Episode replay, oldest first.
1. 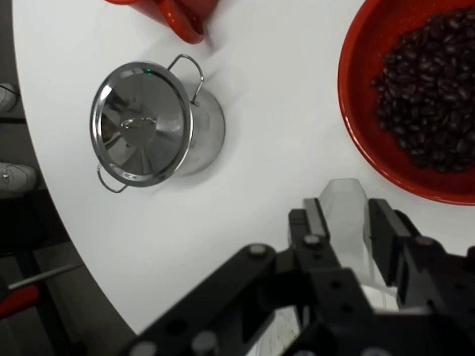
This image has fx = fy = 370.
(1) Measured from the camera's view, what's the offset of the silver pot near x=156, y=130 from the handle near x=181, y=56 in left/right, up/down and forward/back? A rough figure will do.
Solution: Left 0 centimetres, down 8 centimetres, back 6 centimetres.
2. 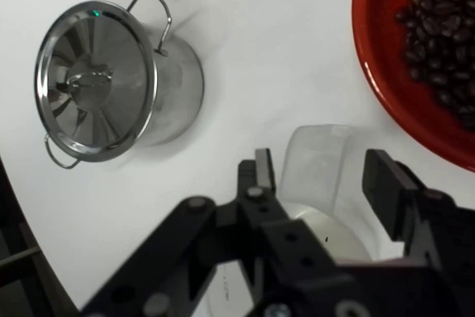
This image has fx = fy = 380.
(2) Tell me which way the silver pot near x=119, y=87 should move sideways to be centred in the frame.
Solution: Right.
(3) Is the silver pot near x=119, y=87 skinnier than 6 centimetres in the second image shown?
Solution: Nope.
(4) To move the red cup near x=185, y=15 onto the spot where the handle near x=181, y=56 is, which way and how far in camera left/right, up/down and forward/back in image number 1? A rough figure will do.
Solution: Left 2 centimetres, down 1 centimetre, forward 5 centimetres.
